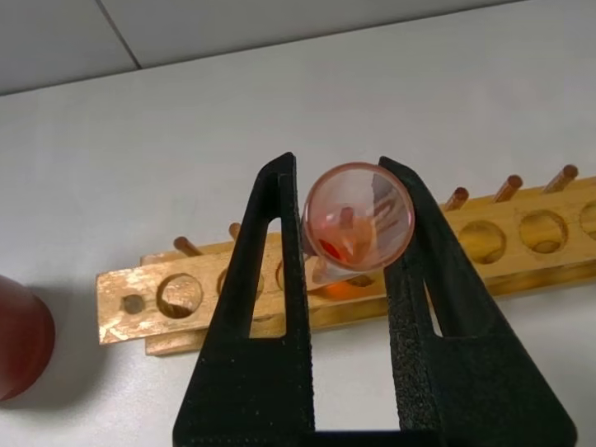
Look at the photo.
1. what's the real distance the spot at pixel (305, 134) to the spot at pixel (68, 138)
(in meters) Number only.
0.185
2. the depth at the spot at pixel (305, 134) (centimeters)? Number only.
39.0
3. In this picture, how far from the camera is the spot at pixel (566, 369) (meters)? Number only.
0.321
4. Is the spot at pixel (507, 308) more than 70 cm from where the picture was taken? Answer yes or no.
no
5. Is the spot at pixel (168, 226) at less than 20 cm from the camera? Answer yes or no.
no
